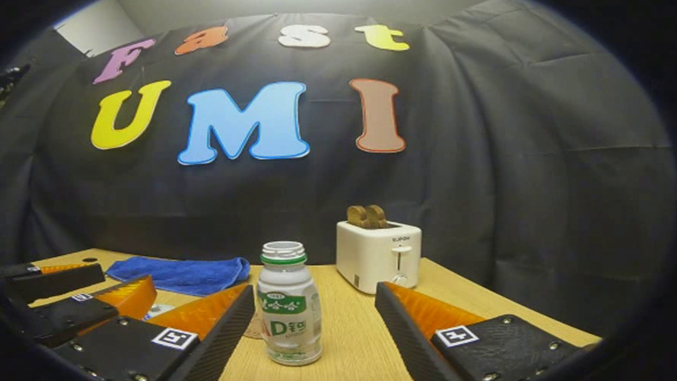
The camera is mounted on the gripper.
How far off is point (374, 334) from whoever took this picture? No need to be exact. Answer: I'd estimate 27 centimetres.
From the camera, how far is point (160, 101)? No need to be exact. Answer: It's 61 centimetres away.
Which one's nearer, point (405, 233) or point (382, 192)? Answer: It looks like point (405, 233) is nearer.
Compute the depth of point (495, 168) in camera coordinates. No need to be exact. Answer: I'd say 66 centimetres.
Estimate how far from the lens point (277, 45) is. No need to be exact. Answer: About 66 centimetres.
